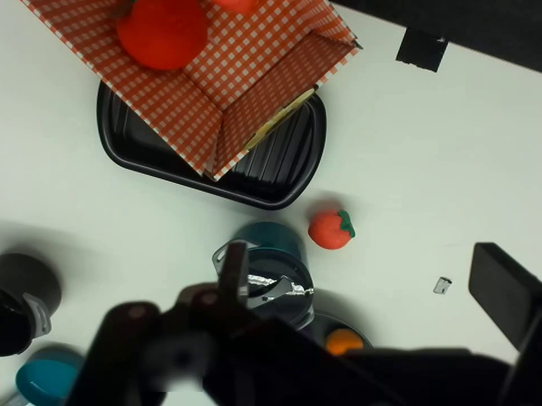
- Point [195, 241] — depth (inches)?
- I'd say 22.3 in.
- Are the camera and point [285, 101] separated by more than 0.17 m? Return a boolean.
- true
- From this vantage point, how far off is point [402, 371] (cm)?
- 9.0 cm, roughly.
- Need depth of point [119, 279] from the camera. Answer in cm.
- It's roughly 59.6 cm from the lens.
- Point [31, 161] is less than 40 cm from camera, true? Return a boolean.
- false
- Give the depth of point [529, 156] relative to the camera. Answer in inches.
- Maybe 19.8 in.
